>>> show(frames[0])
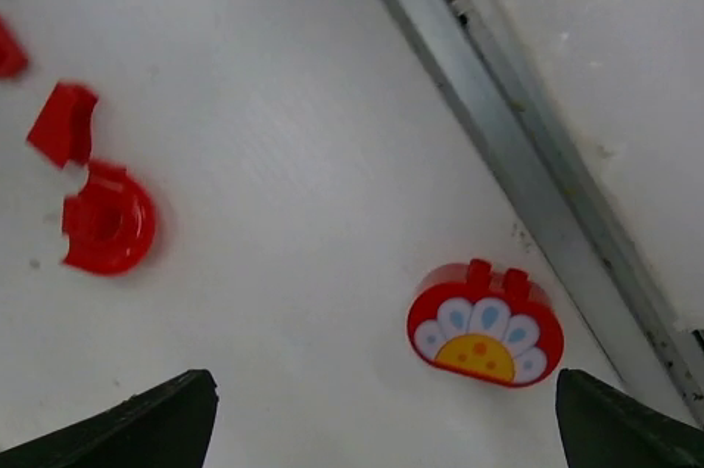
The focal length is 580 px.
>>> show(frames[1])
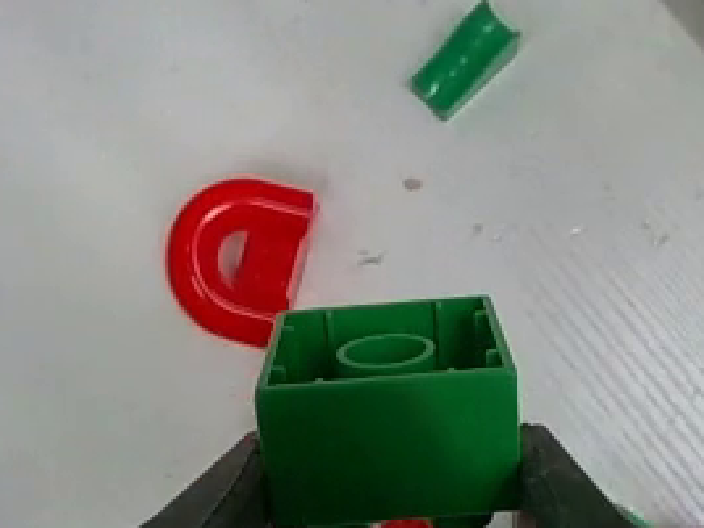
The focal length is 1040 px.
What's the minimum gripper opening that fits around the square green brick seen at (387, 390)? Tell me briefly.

The square green brick seen at (387, 390): about 3.2 cm.

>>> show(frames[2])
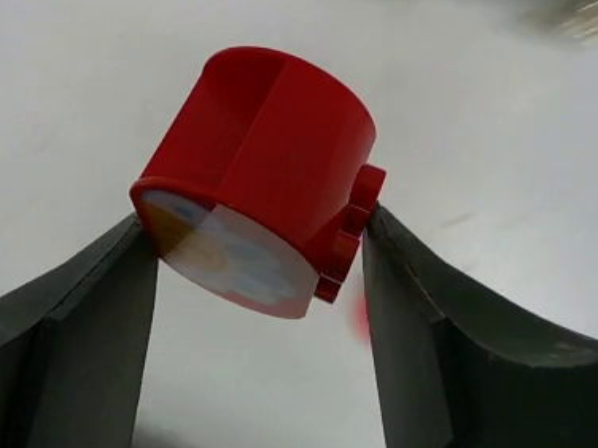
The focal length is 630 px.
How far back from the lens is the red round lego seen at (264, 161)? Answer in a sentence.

The depth is 11.5 cm.

